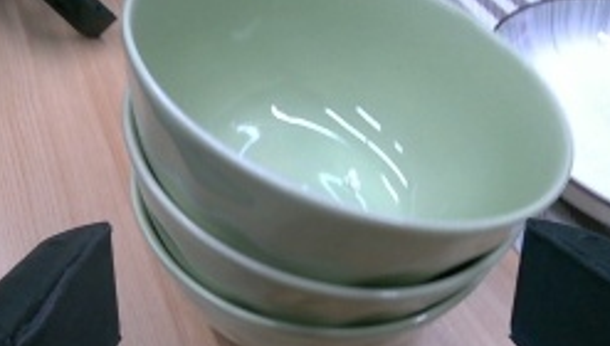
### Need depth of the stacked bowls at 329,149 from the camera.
21.4 cm

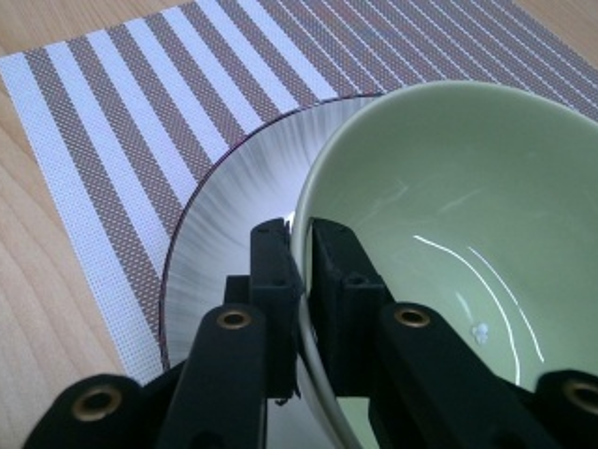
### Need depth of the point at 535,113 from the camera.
12.4 cm

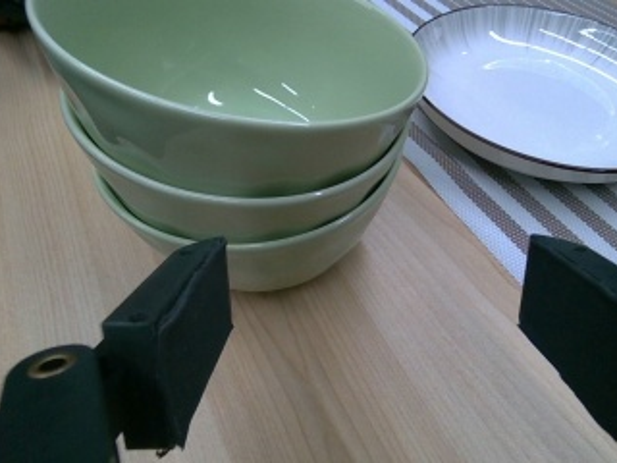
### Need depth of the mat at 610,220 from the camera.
21.8 cm

